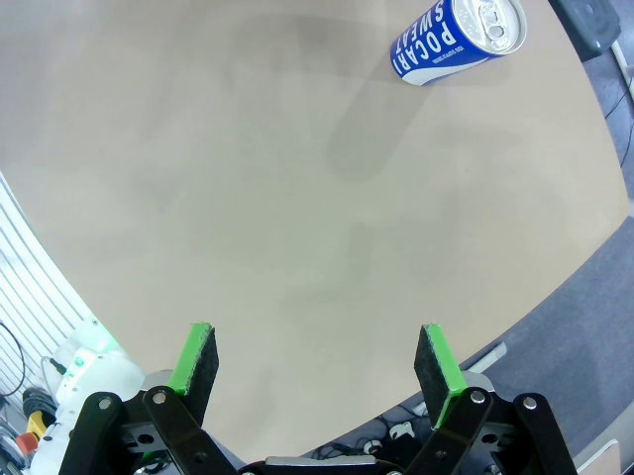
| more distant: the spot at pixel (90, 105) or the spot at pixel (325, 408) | The spot at pixel (325, 408). |
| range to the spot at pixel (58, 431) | 12.5 inches. |
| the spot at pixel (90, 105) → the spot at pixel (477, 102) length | 14.3 inches. |
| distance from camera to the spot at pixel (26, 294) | 17.5 inches. |
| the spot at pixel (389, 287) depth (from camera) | 13.3 inches. |
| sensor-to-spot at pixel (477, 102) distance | 11.7 inches. |
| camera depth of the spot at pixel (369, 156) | 12.0 inches. |
